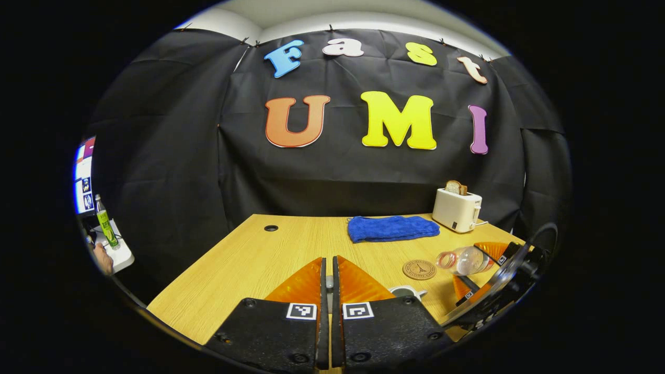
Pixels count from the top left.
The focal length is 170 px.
### Is the surface at (216,255) more remote from the camera than the surface at (305,239)? Return a boolean.
False

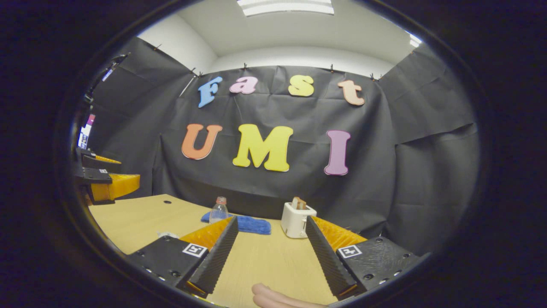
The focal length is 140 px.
### Is the surface at (196,222) more remote from the camera than the surface at (317,68)? Return a boolean.
False

